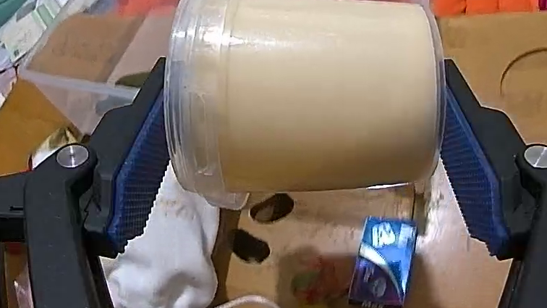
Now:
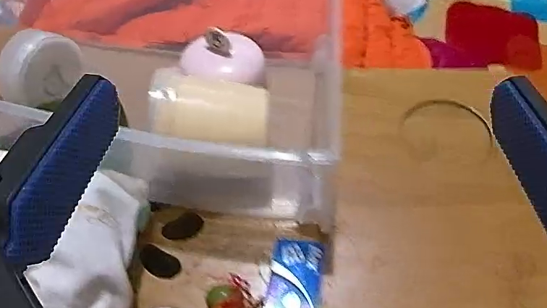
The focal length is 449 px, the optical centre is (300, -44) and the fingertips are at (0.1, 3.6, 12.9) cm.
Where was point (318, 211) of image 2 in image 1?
[411, 185]
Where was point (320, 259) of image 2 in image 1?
[411, 238]
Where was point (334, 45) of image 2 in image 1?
out of view
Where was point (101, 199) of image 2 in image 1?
[179, 191]
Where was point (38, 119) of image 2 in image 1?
[128, 97]
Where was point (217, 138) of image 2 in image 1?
[304, 107]
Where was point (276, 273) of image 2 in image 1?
[363, 257]
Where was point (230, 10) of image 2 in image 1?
out of view
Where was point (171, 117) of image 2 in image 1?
[253, 92]
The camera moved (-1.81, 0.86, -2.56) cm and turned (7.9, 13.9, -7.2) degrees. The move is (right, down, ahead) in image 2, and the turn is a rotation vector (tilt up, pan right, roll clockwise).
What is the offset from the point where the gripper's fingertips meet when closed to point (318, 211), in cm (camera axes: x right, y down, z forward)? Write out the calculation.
In image 1: (411, 185)
Lens distortion: significant, but it mostly cancels in the depth
Corrected for the turn = (411, 185) rotated by (-7.9, -13.9, 7.2) degrees = (269, 269)
Shift in y = 269 − 211 = 58 px
Pixels from centre = 269 − (-44) = 313 px
Depth = (focal length × move down − pixels from centre × move ahead) ÷ shift = (449 × 0.86 − 313 × (-2.56)) ÷ 58 = (386.14 − (-801.28)) ÷ 58 = 1187.42 ÷ 58 = 20.5 cm
Right of the camera ≈ 0.9 cm
Down from the camera ≈ 13.2 cm
Offset = (right, down, depth) − fingertips = (0.9, 13.2, 20.5) − (0.1, 3.6, 12.9) = (0.8, 9.6, 7.6) cm
Is that point where the fingertips would close? no
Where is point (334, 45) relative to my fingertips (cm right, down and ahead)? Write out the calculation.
In image 1: out of view, so can't triangulate
Estimated depth ≈ 24.6 cm
Right of the camera = (x − centre x) × depth ÷ focal length = (334 − 300) × 24.6 ÷ 449 = 1.9 cm
Down from the camera = (y − centre y) × depth ÷ focal length = (45 − (-44)) × 24.6 ÷ 449 = 4.9 cm
Offset = (right, down, depth) − fingertips = (1.9, 4.9, 24.6) − (0.1, 3.6, 12.9) = (1.8, 1.3, 11.7) cm
Is that point where the fingertips would close? no
